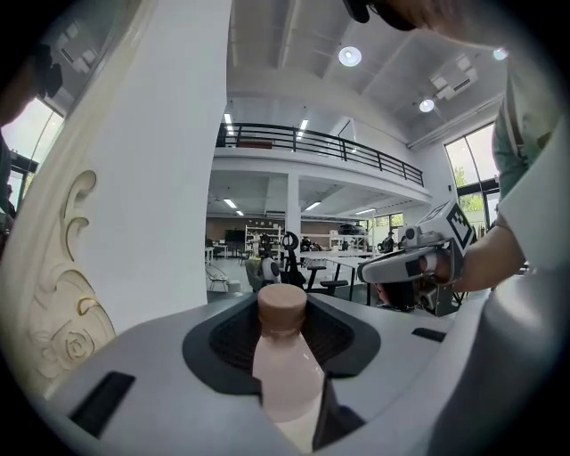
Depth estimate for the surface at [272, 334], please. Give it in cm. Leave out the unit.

8.9

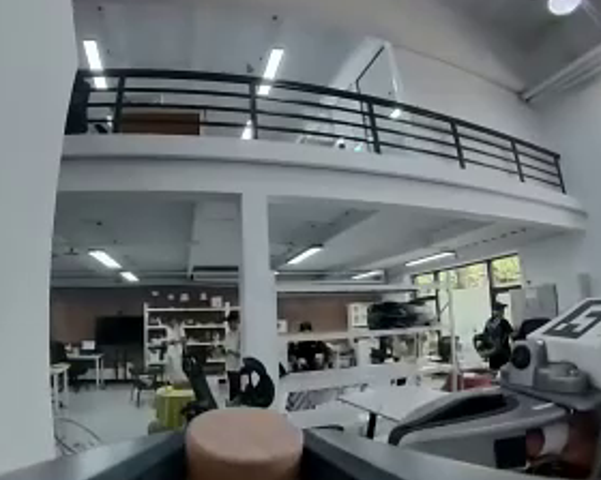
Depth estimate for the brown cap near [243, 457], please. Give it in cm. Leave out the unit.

7.9

